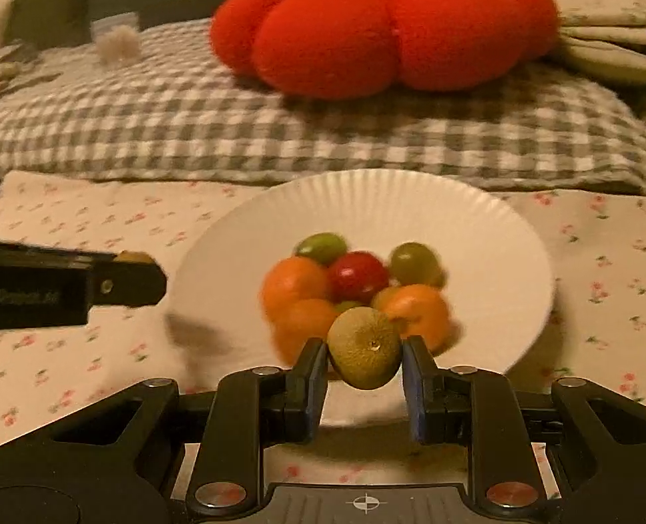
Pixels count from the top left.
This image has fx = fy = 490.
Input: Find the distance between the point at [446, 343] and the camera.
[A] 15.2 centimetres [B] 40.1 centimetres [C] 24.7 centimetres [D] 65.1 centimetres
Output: C
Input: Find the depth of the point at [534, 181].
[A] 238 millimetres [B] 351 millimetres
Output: B
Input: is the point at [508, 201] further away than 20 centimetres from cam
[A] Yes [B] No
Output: A
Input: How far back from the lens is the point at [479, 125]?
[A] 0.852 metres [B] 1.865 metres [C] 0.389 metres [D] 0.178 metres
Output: C
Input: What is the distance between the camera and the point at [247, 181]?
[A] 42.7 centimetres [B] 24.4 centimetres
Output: A
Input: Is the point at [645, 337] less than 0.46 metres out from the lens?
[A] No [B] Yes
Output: B
